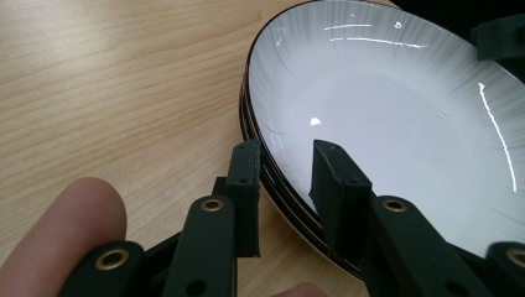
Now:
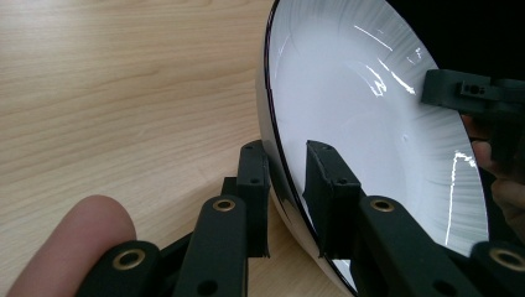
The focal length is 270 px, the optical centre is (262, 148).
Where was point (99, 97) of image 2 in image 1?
[27, 85]
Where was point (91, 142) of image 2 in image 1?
[8, 141]
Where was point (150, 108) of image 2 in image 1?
[96, 89]
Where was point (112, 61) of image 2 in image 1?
[48, 43]
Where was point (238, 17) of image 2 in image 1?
out of view
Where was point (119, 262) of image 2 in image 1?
on the gripper
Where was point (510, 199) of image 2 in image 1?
out of view
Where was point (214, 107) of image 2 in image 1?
[185, 76]
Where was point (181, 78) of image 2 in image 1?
[140, 50]
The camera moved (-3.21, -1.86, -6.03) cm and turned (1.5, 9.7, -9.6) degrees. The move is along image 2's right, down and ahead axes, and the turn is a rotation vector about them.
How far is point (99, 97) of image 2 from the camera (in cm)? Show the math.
Same point in image 1: (27, 85)
Lens distortion: small
With the camera's turn undone = (27, 85) rotated by (-1.5, -9.7, 9.6) degrees = (-48, 32)
Shift in x = -48 − 99 = -147 px
Pixels from centre = -48 − 262 = -310 px
Depth = (focal length × move right − pixels from centre × move ahead) / shift = (270 × (-3.21) − (-310) × (-6.03)) / (-147) = (-866.7 − 1869.3) / (-147) = -2736 / (-147) = 18.6 cm
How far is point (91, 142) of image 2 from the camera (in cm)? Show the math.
Same point in image 1: (8, 141)
Lens distortion: small
With the camera's turn undone = (8, 141) rotated by (-1.5, -9.7, 9.6) degrees = (-89, 92)
Shift in x = -89 − 91 = -180 px
Pixels from centre = -89 − 262 = -351 px
Depth = (focal length × move right − pixels from centre × move ahead) / shift = (270 × (-3.21) − (-351) × (-6.03)) / (-180) = (-866.7 − 2116.53) / (-180) = -2983.23 / (-180) = 16.6 cm
